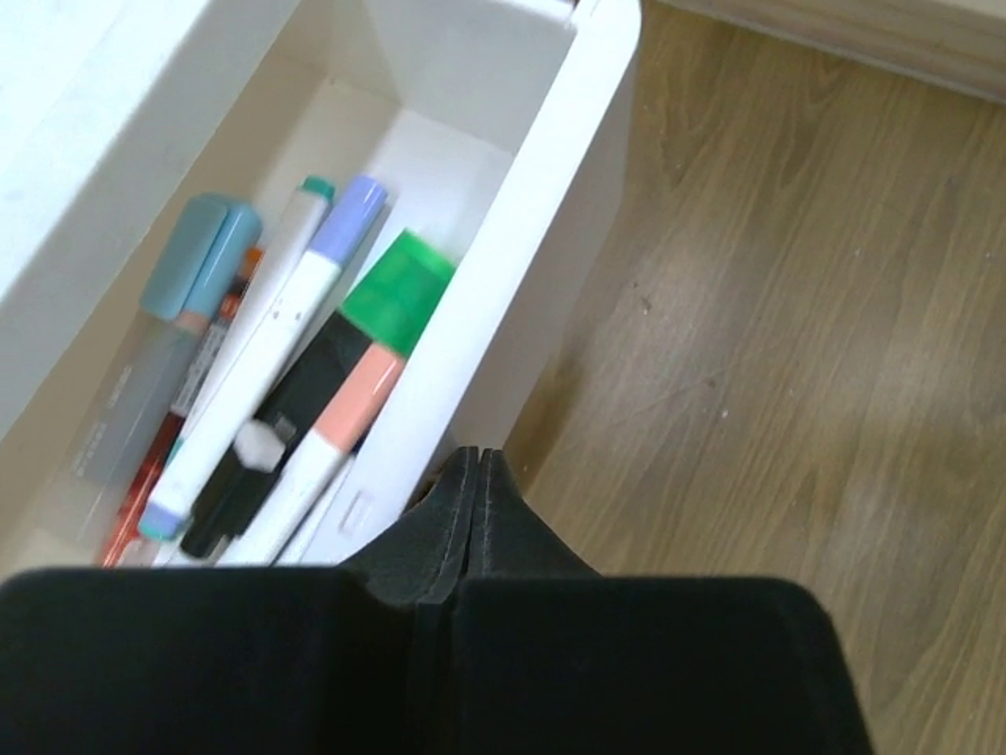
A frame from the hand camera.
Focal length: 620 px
Before the grasp: does the pen @ column 249, row 378 fit within a 0.031m grip aperture? Answer yes or no. Yes
Before the grasp: does the blue cap @ column 357, row 208 fit within a 0.027m grip aperture? Answer yes or no. Yes
What's the end-to-end length of the blue cap @ column 357, row 208, in m? I'd guess 0.03m.
Can u tell how long the pen @ column 249, row 378 is
Report lengths in m. I'd put the pen @ column 249, row 378 at 0.13m.
I want to know how far the blue cap @ column 357, row 208 is from the camera. Report lengths in m. Roughly 0.19m.
